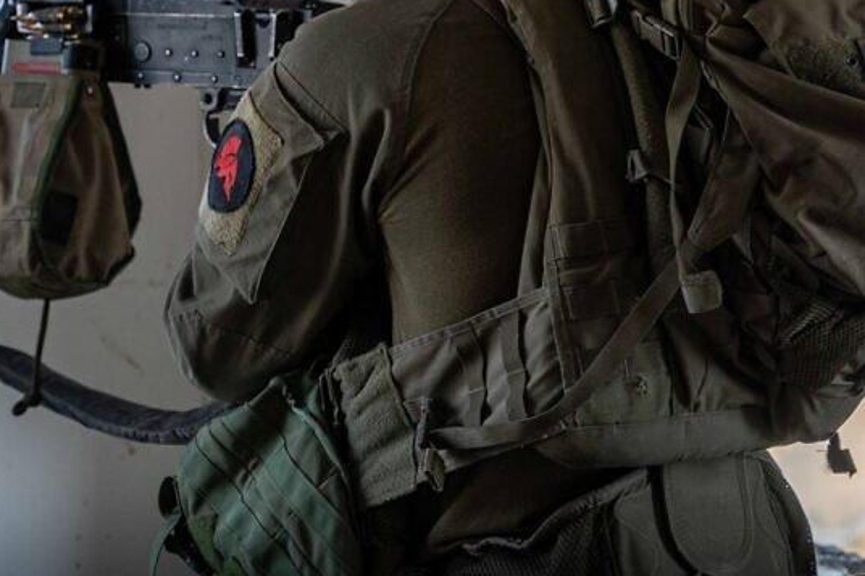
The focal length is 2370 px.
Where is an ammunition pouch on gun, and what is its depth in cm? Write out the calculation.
Position in the image: (44, 187)
Opposite edges: (39, 299), (47, 75)
Span in the image = √((47 − 39)² + (299 − 75)²) = 224 px
Real span ≈ 24.2 cm
Distance from the camera = focal length × real span ÷ span in the image = 2370 × 24.2 ÷ 224 = 256.0 cm
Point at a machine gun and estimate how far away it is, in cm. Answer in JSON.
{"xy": [50, 25], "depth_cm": 258.2}
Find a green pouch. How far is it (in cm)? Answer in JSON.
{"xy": [268, 509], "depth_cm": 205.5}
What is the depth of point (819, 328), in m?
1.892
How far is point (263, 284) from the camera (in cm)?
201.5
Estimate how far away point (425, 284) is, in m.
1.977
